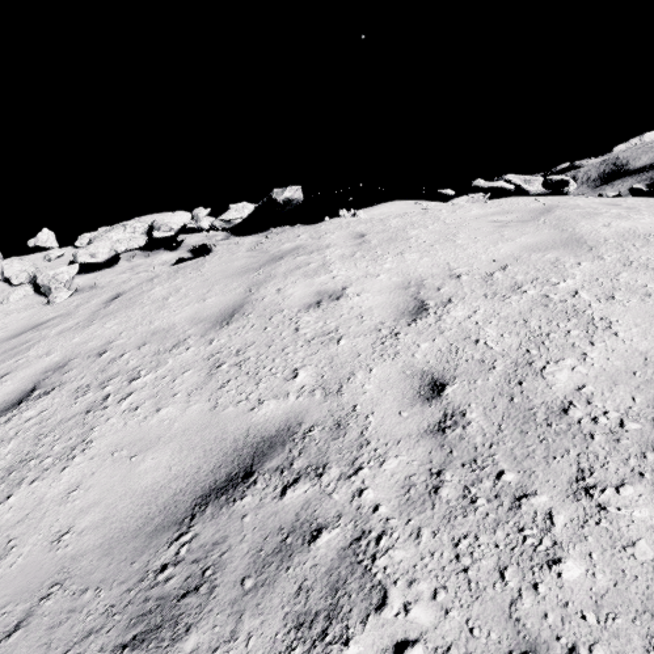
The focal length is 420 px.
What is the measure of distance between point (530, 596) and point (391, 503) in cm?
75

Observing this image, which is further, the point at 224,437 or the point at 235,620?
the point at 224,437

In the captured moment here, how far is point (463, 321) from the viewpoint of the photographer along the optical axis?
12.0 feet

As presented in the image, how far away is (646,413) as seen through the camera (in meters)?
2.15

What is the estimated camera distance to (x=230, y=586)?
1.91 metres

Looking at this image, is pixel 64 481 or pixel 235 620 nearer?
pixel 235 620

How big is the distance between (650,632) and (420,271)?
13.4 ft

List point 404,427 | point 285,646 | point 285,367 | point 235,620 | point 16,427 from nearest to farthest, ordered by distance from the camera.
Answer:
1. point 285,646
2. point 235,620
3. point 404,427
4. point 285,367
5. point 16,427

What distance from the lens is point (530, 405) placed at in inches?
97.2

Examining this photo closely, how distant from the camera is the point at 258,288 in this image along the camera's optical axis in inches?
216

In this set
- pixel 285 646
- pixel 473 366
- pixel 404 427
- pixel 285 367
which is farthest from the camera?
pixel 285 367

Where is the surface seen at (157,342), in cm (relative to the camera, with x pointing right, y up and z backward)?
(-186, -17, -484)

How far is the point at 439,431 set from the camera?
249 cm

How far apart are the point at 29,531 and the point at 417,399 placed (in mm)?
2565

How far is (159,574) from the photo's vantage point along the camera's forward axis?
2.12 m

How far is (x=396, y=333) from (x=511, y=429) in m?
1.59

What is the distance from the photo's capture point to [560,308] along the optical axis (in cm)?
341

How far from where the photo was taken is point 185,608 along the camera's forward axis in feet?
6.17

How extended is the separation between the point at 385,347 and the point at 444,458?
1416mm

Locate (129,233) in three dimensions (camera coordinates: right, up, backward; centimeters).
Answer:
(-501, 239, -1120)

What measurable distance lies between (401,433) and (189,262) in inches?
250

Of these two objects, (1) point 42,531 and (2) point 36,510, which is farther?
(2) point 36,510

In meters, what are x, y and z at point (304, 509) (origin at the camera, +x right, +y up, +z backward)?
(-0.11, -0.96, -2.24)
